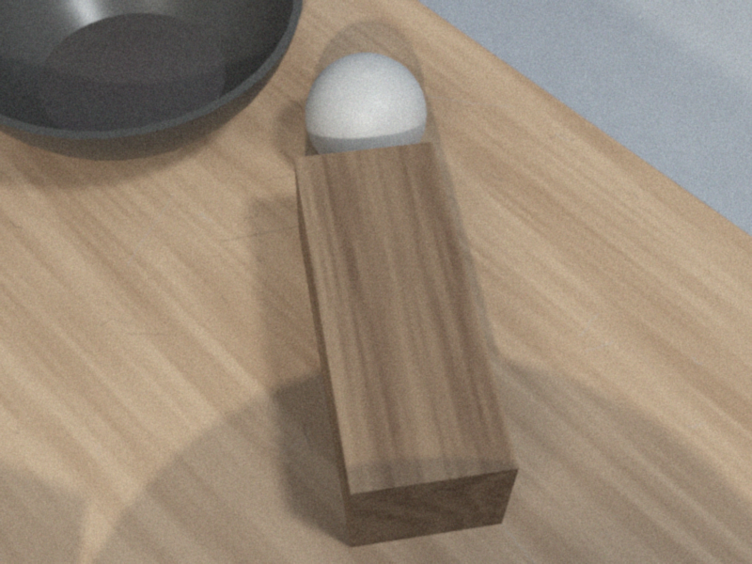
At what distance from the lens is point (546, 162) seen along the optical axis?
0.371 metres

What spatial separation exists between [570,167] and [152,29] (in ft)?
0.525

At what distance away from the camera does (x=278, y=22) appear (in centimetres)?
36.8

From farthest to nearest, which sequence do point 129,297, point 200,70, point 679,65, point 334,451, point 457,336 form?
point 679,65
point 200,70
point 129,297
point 334,451
point 457,336

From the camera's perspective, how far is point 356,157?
0.322 metres

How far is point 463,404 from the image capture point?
27.7 centimetres

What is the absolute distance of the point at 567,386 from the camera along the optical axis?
0.322m

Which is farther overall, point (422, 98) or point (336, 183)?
point (422, 98)

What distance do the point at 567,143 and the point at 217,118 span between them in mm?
123

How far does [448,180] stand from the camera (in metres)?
0.366

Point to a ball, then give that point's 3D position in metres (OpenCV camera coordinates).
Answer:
(365, 105), at (-0.003, -0.055, 0.335)

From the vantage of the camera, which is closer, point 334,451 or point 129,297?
point 334,451

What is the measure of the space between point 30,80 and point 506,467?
0.729ft

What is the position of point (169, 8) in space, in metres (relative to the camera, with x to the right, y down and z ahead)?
(-0.076, -0.101, 0.401)

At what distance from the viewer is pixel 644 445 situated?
31.2 centimetres

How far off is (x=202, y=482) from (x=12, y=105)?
5.89 inches

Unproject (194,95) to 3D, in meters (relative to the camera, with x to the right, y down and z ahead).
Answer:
(-0.064, -0.065, 0.380)

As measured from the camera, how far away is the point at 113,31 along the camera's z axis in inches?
15.61
